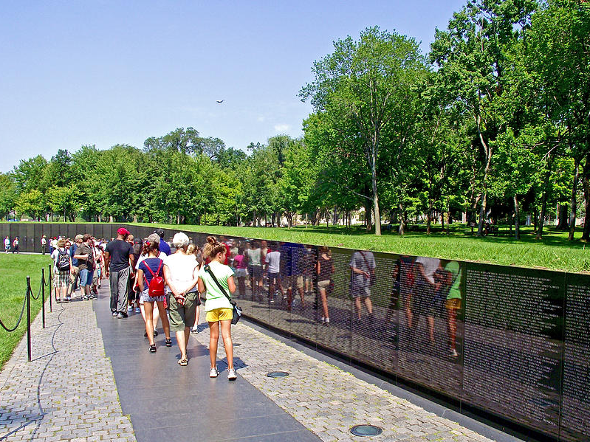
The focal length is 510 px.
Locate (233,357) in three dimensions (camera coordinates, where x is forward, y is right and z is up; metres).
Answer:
(9.09, -1.09, -2.44)

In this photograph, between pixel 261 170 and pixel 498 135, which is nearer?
pixel 498 135

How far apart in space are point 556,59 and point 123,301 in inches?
1154

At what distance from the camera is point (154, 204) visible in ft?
251

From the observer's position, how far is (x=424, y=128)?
1833 inches

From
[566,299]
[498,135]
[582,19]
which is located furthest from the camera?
[498,135]

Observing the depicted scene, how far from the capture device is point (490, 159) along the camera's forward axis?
133 ft

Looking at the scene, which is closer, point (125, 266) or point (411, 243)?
point (411, 243)

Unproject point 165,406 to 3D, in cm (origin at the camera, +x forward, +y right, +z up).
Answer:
(630, -161, -230)

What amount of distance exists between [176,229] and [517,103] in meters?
25.9

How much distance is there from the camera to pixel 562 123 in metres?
33.5

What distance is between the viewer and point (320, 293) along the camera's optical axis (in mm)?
9313

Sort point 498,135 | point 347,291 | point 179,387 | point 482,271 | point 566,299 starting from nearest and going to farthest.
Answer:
point 566,299
point 482,271
point 179,387
point 347,291
point 498,135

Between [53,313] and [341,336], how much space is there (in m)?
9.62

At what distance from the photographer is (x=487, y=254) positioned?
696 centimetres

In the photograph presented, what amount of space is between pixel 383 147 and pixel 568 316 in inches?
1726

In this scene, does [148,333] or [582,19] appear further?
[582,19]

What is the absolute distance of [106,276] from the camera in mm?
23691

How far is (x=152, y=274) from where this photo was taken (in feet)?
31.1

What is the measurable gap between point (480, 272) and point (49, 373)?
657 centimetres

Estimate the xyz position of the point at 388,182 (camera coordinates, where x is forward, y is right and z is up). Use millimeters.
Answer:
(47357, 8726, 3601)

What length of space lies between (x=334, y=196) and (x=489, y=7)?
21750 mm

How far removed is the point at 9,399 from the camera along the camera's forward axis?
6674 millimetres
